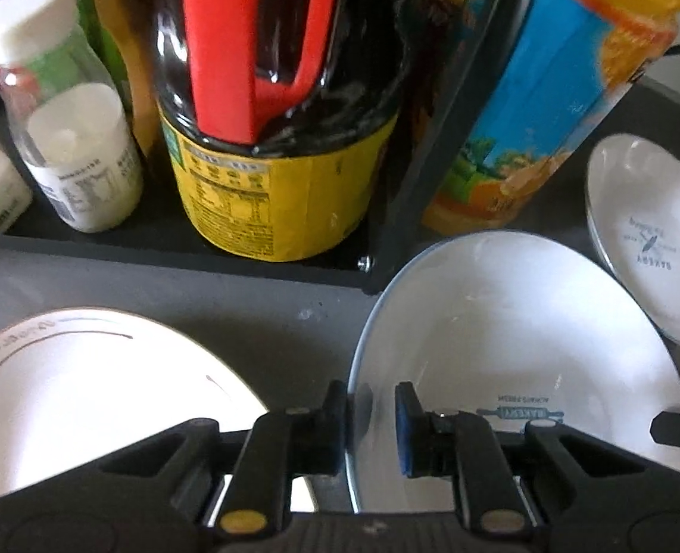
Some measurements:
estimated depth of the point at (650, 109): 325 millimeters
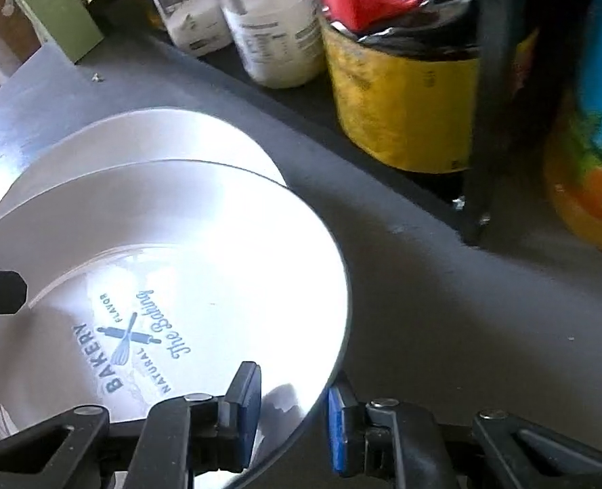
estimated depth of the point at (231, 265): 185 millimeters
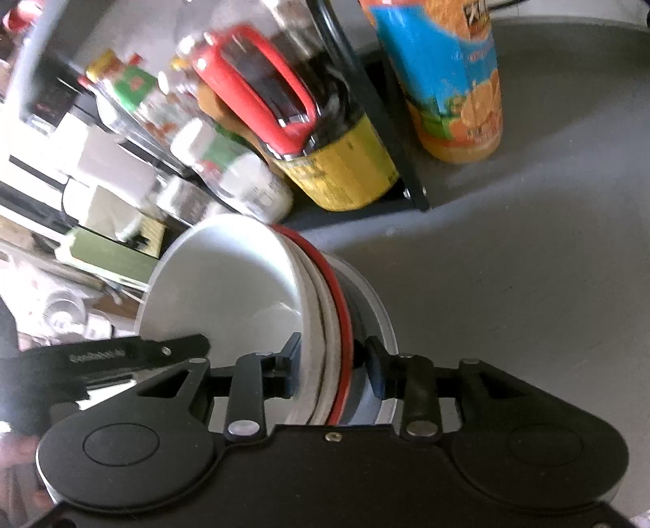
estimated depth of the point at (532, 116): 235 millimeters
